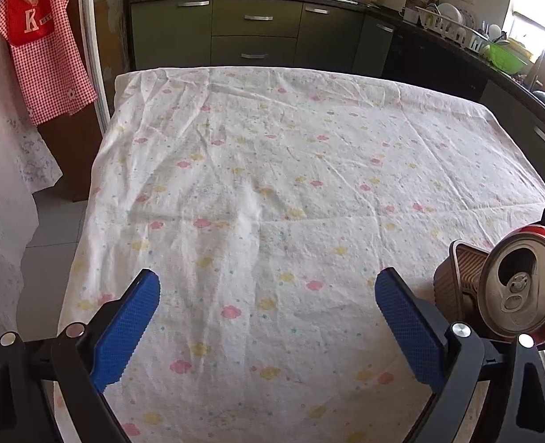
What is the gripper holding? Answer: The gripper doesn't appear to be holding anything.
Estimate how far from the lens the spot at pixel <456, 135> is. Answer in a sentence. Answer: The spot at pixel <456, 135> is at a depth of 0.308 m.
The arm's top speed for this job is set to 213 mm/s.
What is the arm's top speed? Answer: 213 mm/s
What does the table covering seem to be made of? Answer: It seems to be made of fabric.
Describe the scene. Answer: A table covered with a pale, patterned cloth fills most of the view, with two blue-padded gripper fingers in the foreground. A brown object with a round, pale-rimmed part sits at the right edge. Dark cabinets and a counter are in the background, and a red checked cloth hangs at the upper left.
